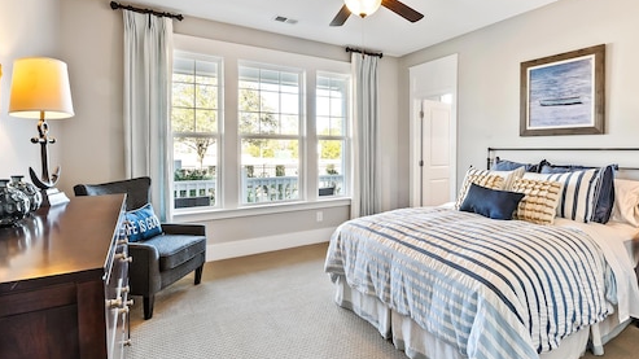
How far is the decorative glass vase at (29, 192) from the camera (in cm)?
156.6
